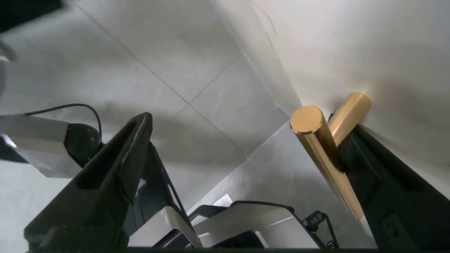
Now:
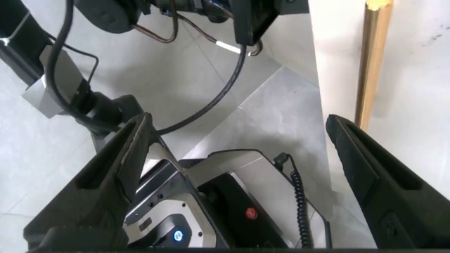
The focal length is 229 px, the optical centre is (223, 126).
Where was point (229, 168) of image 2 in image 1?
[254, 225]
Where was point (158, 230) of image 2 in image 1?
out of view
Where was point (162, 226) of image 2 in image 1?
out of view
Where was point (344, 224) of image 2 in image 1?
out of view
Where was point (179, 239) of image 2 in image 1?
out of view
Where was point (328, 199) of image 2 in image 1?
out of view
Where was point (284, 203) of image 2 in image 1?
out of view
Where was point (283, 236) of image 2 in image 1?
out of view
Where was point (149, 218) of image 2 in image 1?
out of view
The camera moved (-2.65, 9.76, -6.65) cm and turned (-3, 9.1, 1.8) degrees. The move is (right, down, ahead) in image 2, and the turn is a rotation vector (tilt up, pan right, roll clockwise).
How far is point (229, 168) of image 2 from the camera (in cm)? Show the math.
Same point in image 1: (254, 225)
Lens distortion: small
Without the rotation = (254, 225) rotated by (3, -9.1, -1.8) degrees = (220, 210)
Disparity in y = 210 - 168 = 42 px
Pixels from centre = 210 - 126 = 84 px
Depth = (focal length · move down - pixels from centre · move ahead) / disparity = (229 · 9.76 - 84 · (-6.65)) / 42 = (2235.04 - (-558.6)) / 42 = 2793.64 / 42 = 66.5 cm
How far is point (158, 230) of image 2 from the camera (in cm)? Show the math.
Same point in image 1: out of view, so can't triangulate
Depth ≈ 41.6 cm
